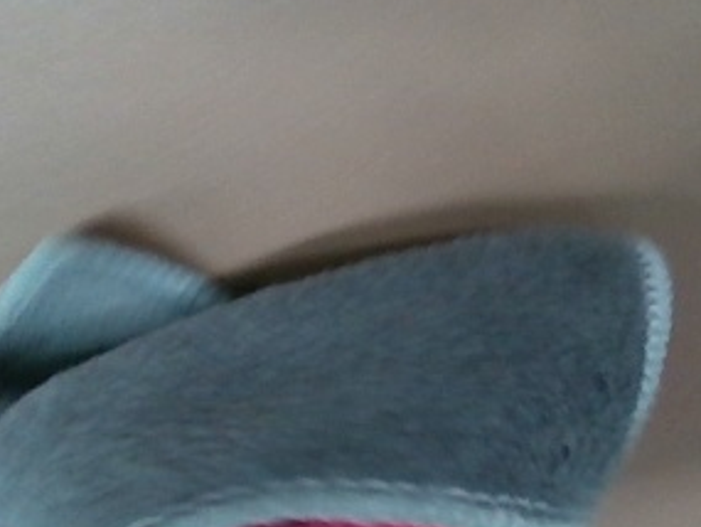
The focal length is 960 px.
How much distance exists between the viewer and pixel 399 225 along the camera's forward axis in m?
0.174

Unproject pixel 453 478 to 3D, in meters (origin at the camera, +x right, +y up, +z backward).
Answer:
(0.017, -0.035, -0.151)

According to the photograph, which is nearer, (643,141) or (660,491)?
(643,141)

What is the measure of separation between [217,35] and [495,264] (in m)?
0.061

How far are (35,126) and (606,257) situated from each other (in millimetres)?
103

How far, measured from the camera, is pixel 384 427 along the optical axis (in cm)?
15.5

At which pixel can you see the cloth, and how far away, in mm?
(311,478), 148 mm

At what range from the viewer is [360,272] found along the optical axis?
0.172 meters

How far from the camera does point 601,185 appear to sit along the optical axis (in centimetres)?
16.9

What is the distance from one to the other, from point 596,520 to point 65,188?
12.7 cm

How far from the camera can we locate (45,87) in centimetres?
16.7

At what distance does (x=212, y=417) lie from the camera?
15.8 centimetres

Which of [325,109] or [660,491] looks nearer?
[325,109]

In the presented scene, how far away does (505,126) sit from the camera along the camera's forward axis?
0.165 m

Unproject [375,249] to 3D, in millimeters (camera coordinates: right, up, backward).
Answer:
(4, 2, -176)

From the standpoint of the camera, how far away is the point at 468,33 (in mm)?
159

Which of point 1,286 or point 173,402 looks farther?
point 1,286
